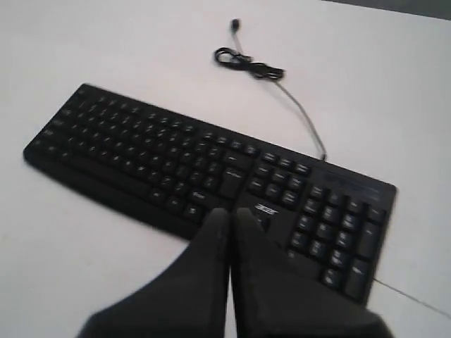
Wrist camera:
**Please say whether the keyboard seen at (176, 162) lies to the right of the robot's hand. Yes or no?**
No

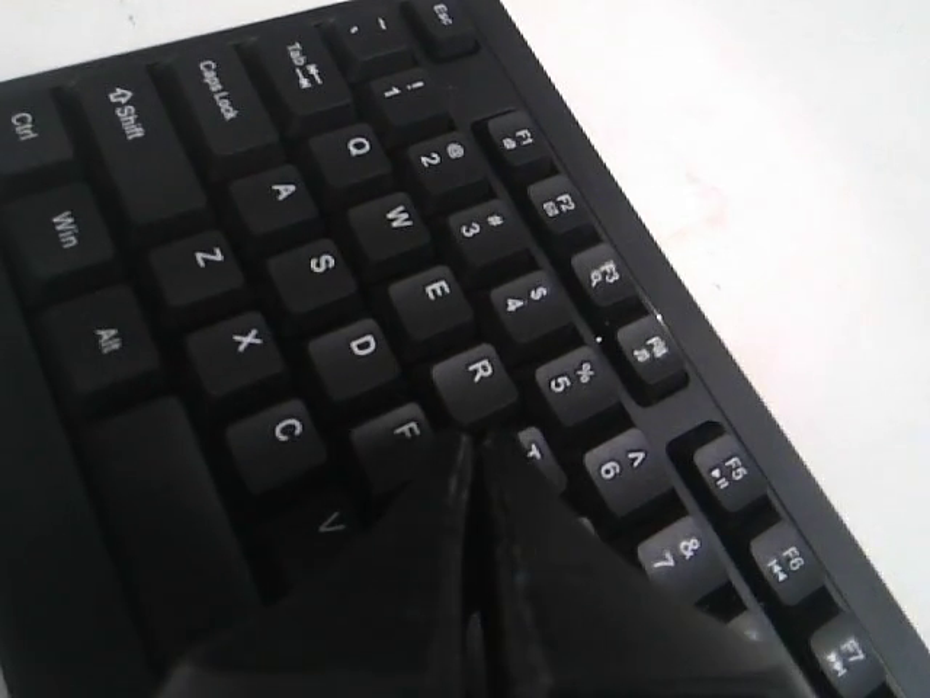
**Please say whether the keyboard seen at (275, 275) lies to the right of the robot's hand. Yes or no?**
No

